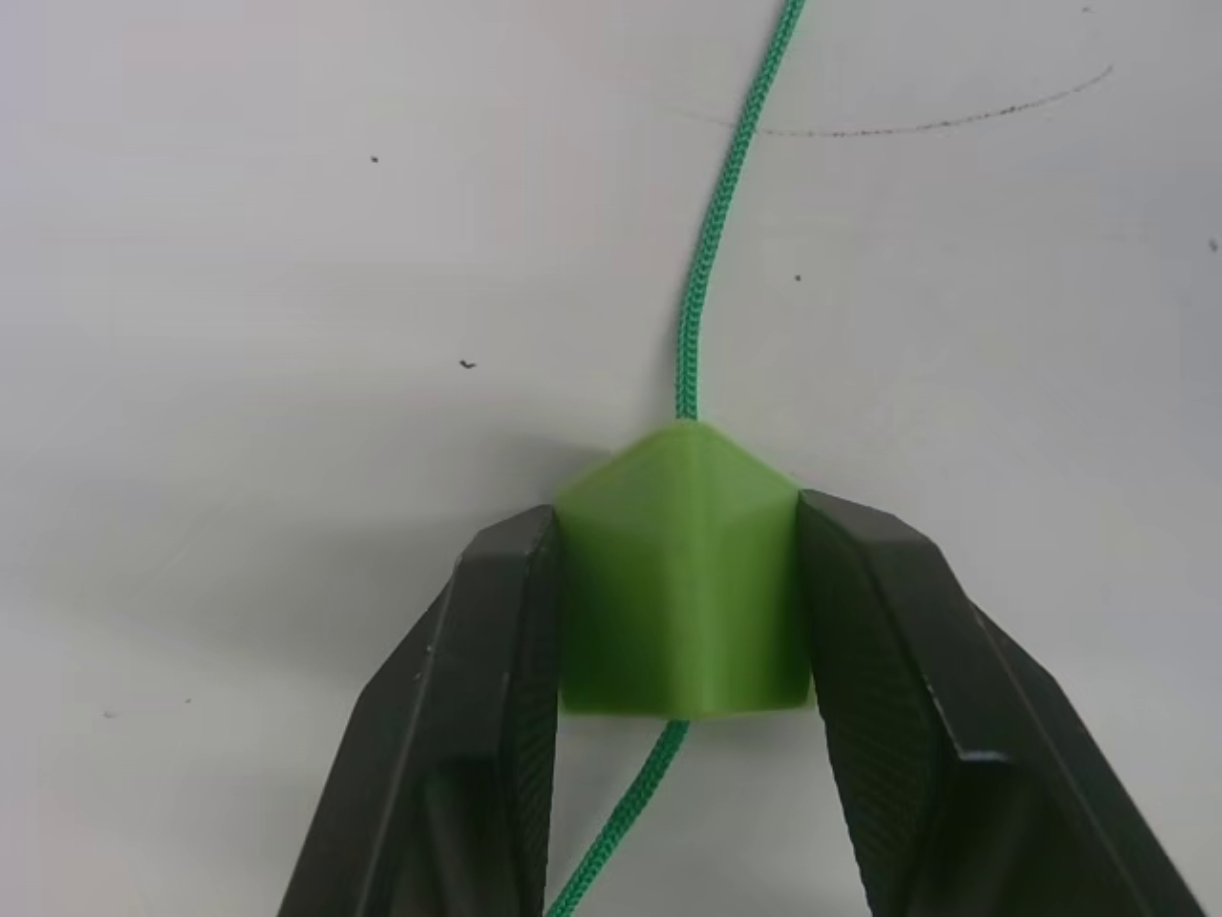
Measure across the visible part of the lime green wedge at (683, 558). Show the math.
Real size: about 3.4 cm
Opposite edges: (679, 421), (688, 719)
Size in pixels = sqrt((688 - 679)^2 + (719 - 421)^2) = 298 px
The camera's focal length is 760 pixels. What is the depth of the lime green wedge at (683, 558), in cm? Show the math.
Distance from the camera = focal length * real size / size in pixels = 760 * 3.4 / 298 = 8.7 cm
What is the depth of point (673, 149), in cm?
11.1
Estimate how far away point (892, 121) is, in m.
0.114
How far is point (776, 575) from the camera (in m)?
0.087
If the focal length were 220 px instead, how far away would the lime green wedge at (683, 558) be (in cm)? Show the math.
Distance from the camera = focal length * real size / size in pixels = 220 * 3.4 / 298 = 2.5 cm
